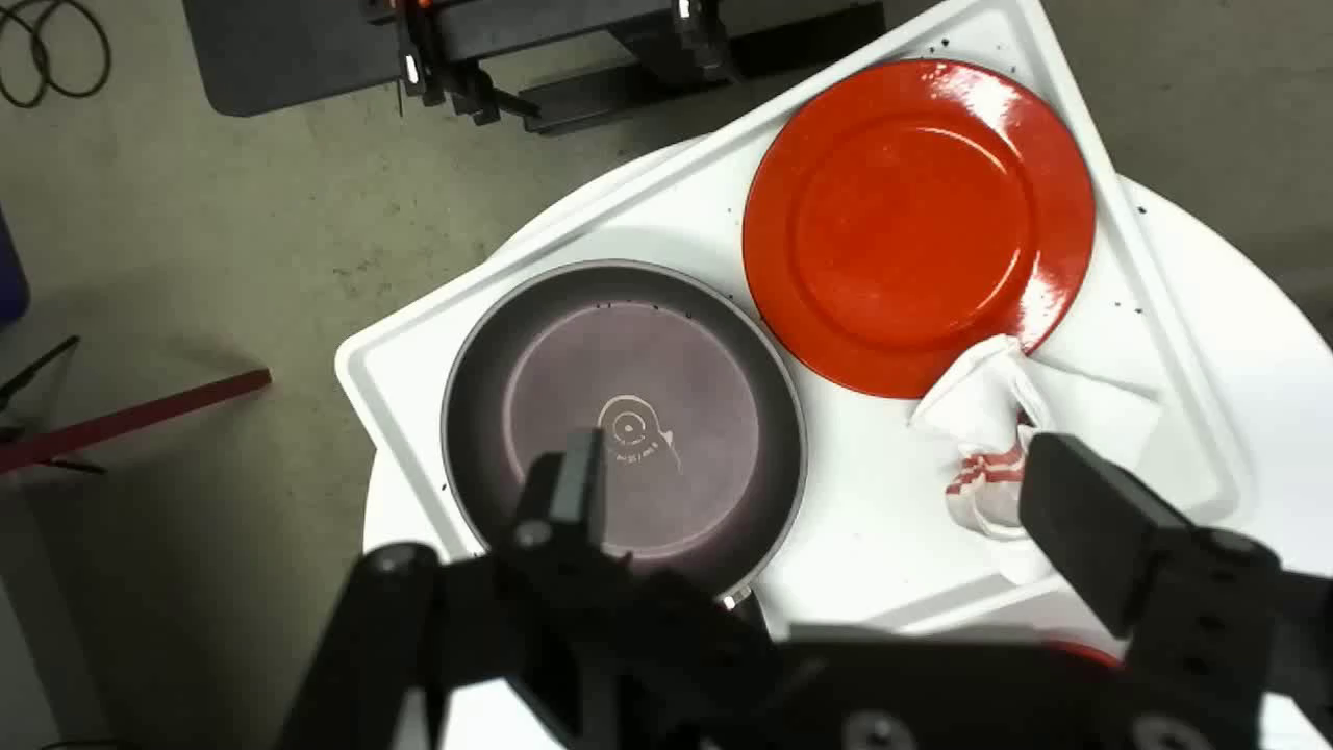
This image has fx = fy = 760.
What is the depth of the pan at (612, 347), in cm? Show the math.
Physical size: about 30.4 cm
Edges: (449, 377), (804, 460)
Apparent size = sqrt((804 - 449)^2 + (460 - 377)^2) = 365 px
Depth = focal length * physical size / apparent size = 760 * 30.4 / 365 = 63.3 cm
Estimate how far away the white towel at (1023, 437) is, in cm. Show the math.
Physical size: about 15.1 cm
Edges: (957, 521), (1075, 374)
Apparent size = sqrt((1075 - 957)^2 + (521 - 374)^2) = 189 px
Depth = focal length * physical size / apparent size = 760 * 15.1 / 189 = 60.7 cm
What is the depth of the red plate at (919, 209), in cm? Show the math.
Physical size: about 22.3 cm
Edges: (854, 76), (967, 346)
Apparent size = sqrt((967 - 854)^2 + (346 - 76)^2) = 293 px
Depth = focal length * physical size / apparent size = 760 * 22.3 / 293 = 57.8 cm
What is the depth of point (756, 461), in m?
0.66
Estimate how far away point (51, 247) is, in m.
1.75
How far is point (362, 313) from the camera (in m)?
1.62
